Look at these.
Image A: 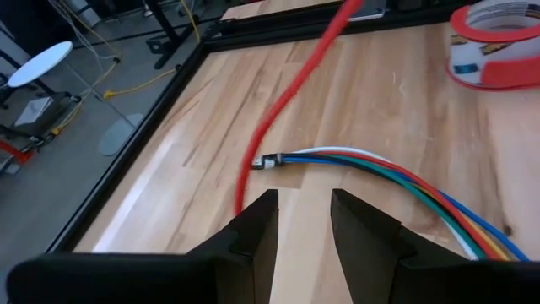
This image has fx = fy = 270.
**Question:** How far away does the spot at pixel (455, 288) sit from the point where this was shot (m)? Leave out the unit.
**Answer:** 0.04

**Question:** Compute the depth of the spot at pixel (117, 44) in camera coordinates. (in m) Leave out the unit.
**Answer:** 3.54

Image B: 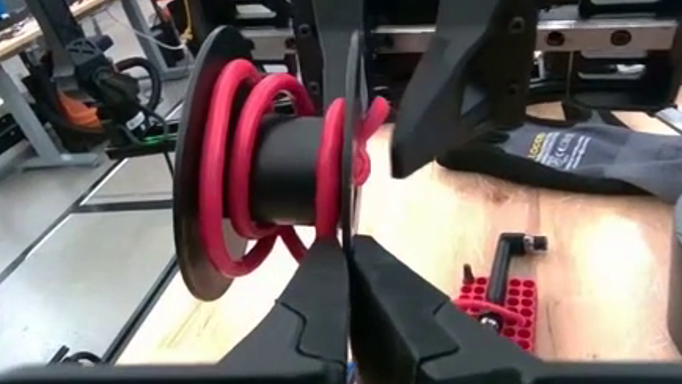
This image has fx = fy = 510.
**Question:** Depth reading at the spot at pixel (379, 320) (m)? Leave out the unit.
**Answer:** 0.08

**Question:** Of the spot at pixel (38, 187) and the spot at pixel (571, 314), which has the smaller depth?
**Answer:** spot at pixel (571, 314)

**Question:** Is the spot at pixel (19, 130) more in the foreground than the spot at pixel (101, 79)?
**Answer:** No

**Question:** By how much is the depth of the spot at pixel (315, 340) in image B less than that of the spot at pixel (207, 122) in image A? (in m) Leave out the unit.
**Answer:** 0.35

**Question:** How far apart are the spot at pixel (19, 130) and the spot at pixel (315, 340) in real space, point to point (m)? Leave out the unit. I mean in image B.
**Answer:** 3.77

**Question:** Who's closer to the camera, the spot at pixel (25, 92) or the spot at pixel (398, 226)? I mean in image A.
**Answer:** spot at pixel (398, 226)

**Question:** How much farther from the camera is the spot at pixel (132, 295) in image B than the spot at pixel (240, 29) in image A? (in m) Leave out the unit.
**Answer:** 1.22

